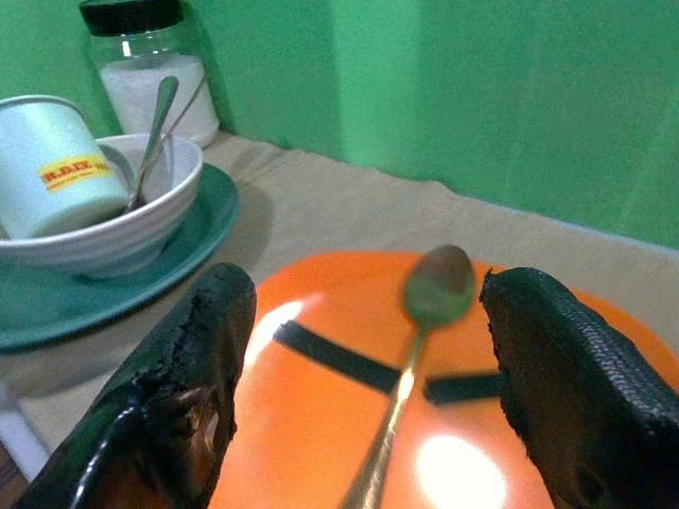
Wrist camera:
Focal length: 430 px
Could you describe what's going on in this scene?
Two dark gripper fingers reach over a shiny orange surface with a metal spoon between them. To the left, a pale mug and some metal utensils rest in a white bowl on a green plate, with a black-lidded clear jar of white contents behind. A green backdrop runs along the back of the beige surface.
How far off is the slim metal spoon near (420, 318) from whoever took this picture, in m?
0.236
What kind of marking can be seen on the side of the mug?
It has a yellow label with red lettering on it.
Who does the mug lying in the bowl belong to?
I can't tell from the photo who owns the mug.
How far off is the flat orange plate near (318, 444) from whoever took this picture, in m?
0.187
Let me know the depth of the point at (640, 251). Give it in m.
0.276
